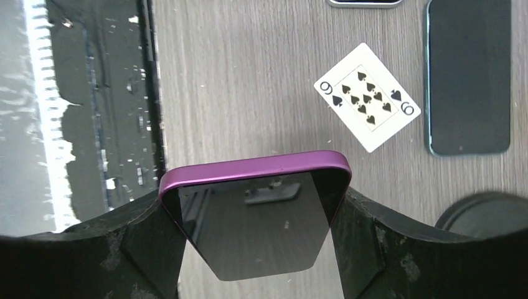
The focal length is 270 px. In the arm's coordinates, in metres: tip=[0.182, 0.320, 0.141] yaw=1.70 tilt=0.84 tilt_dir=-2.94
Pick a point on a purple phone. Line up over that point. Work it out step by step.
Purple phone: pixel (252, 187)
Spot straight below the gripper: (260, 180)
Error right in the image ≈ 0.004 m
Error up in the image ≈ 0.006 m (as if seen from straight overhead; perspective puts the point's pixel below the landing spot)
Image right, in the arm's axes = (cos(yaw), sin(yaw)) = (cos(1.70), sin(1.70)) = (-0.129, 0.992)
Image up, in the arm's axes = (-sin(yaw), cos(yaw)) = (-0.992, -0.129)
Move = error right * image right + error up * image up = 0.004 * (-0.129, 0.992) + 0.006 * (-0.992, -0.129) = (-0.006, 0.003) m
Target = tip + move = (0.182, 0.320) + (-0.006, 0.003) = (0.176, 0.323) m
Length of the move = sqrt((-0.006)^2 + 0.003^2) = 0.007 m
Lined up already (within 0.02 m)? 0.007 < 0.02, so yes
